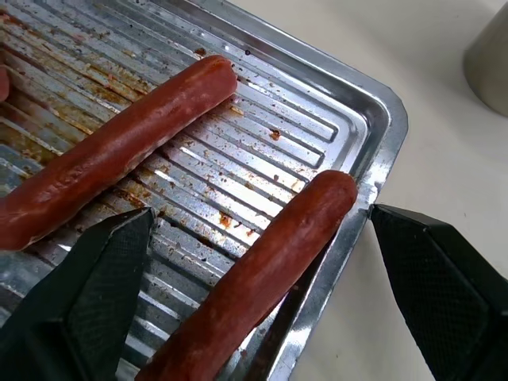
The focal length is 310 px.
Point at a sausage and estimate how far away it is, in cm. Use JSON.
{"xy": [262, 279], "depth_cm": 8.3}
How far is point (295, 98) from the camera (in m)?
0.126
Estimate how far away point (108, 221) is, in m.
0.078
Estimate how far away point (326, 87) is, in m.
0.126
